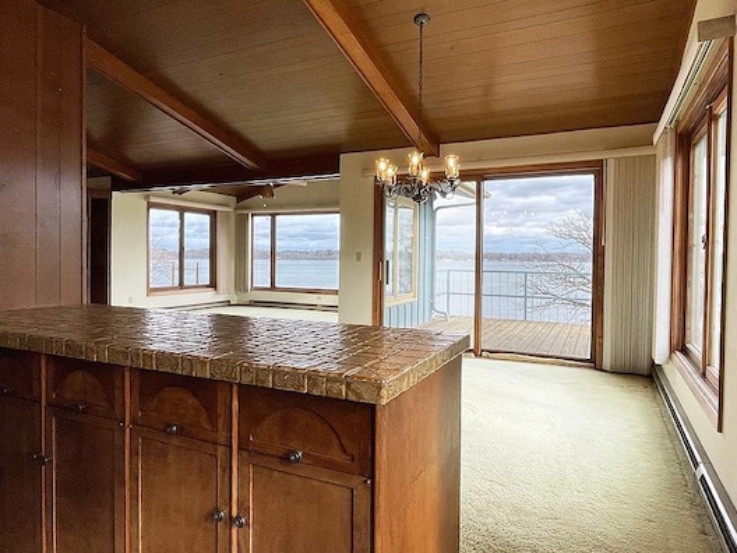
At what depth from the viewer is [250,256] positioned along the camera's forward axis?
10.8 m

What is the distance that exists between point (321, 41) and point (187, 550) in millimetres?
3879

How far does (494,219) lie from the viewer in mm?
5988

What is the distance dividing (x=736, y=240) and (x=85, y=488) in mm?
2599

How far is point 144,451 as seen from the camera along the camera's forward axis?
4.49 feet

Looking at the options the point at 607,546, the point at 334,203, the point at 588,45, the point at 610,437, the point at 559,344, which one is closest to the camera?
the point at 607,546

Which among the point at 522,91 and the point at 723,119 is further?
the point at 522,91

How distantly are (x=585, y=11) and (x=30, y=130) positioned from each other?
11.7 feet

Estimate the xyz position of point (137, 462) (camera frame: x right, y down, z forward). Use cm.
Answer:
(-66, 53, 138)

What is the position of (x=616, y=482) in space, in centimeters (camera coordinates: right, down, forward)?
(129, 107, 251)

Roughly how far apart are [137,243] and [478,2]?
740 centimetres

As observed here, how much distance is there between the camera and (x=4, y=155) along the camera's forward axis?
2.28 metres

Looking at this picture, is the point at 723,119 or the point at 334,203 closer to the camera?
the point at 723,119

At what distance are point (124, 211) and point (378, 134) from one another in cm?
528

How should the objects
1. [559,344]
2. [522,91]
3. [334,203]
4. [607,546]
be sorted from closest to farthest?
[607,546] < [522,91] < [559,344] < [334,203]

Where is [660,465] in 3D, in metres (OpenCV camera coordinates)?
(1.66, 1.07, 2.73)

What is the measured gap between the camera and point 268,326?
185 centimetres

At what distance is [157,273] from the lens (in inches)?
369

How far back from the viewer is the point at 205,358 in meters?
1.24

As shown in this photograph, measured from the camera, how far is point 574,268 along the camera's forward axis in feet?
21.5

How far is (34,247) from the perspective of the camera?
2430mm

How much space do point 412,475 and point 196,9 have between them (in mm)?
3866

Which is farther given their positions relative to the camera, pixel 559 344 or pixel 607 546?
pixel 559 344
